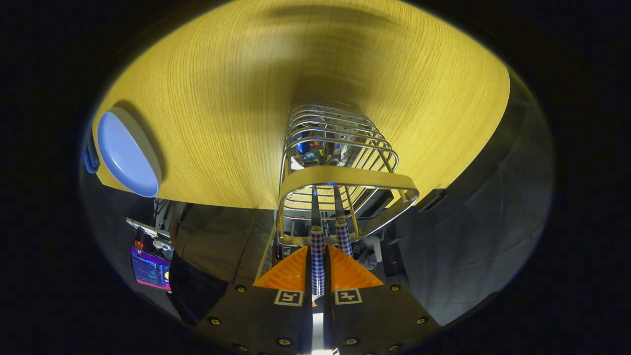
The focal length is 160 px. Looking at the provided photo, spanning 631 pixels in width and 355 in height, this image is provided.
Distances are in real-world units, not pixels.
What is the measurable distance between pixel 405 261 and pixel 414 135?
1.217 m

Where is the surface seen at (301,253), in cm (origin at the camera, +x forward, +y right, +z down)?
(11.8, -1.4, 6.4)

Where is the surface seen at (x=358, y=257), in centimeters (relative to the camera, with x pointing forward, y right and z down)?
(96.3, 26.0, 56.4)

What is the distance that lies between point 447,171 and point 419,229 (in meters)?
0.826

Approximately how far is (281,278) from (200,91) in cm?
18.8

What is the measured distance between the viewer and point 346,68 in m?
0.098

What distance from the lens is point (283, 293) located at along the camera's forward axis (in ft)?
0.204

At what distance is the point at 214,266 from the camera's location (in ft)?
0.951

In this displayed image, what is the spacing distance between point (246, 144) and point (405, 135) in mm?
181

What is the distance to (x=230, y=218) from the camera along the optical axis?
418mm

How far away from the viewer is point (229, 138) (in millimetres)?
149

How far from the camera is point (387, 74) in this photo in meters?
0.101

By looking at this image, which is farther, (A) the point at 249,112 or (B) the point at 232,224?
(B) the point at 232,224

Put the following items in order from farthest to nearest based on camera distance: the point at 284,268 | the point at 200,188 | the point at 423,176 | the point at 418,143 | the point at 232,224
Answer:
the point at 232,224 → the point at 423,176 → the point at 200,188 → the point at 418,143 → the point at 284,268

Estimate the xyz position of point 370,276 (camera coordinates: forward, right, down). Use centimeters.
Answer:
(8.3, 3.3, 6.7)

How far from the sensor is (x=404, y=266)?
0.972m

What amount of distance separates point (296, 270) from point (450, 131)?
25.1 centimetres

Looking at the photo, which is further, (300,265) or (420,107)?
(420,107)

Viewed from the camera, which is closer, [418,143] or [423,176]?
[418,143]

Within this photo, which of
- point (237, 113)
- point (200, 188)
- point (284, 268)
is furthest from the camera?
point (200, 188)

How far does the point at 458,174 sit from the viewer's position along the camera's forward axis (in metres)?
0.244

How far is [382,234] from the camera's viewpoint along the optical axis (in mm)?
1031

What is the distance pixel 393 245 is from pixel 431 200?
1.009 m
